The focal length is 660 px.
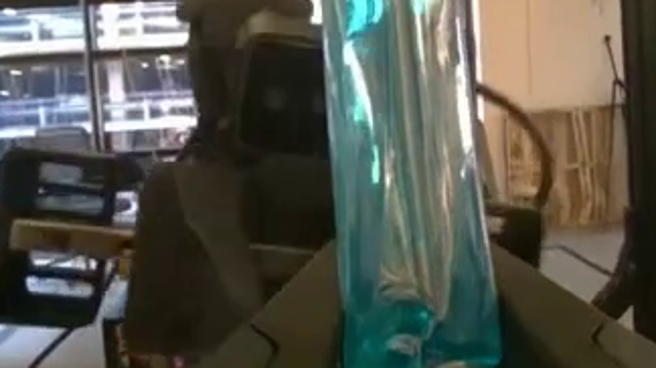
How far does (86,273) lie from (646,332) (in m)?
0.613

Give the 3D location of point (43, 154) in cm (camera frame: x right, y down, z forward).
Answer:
(-9.0, -0.9, 20.9)

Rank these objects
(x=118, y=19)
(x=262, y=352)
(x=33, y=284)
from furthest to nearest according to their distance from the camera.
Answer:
1. (x=118, y=19)
2. (x=33, y=284)
3. (x=262, y=352)

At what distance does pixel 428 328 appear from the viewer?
0.259 ft

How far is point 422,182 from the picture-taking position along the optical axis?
0.082m

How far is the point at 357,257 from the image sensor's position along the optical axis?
83mm

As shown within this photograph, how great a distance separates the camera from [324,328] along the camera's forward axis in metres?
0.075

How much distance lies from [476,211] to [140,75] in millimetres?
4955

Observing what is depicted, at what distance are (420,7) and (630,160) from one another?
25.17 inches

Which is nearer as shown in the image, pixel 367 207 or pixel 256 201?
pixel 367 207

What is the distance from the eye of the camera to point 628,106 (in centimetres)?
64.9

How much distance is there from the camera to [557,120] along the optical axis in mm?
5092

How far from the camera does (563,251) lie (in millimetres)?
4548

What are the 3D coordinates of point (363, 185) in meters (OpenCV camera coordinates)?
(0.005, 0.000, 0.085)

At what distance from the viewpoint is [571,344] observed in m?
0.070

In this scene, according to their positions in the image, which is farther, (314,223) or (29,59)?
(29,59)

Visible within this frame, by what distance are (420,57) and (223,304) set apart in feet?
0.313

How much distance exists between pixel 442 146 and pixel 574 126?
5393mm

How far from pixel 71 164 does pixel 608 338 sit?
182 millimetres

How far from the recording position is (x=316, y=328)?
74 millimetres

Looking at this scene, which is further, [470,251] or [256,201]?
[256,201]

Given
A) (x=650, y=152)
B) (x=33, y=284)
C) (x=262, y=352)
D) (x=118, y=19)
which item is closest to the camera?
(x=262, y=352)

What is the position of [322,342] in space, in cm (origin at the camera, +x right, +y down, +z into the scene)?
(0.0, 1.7, 7.2)
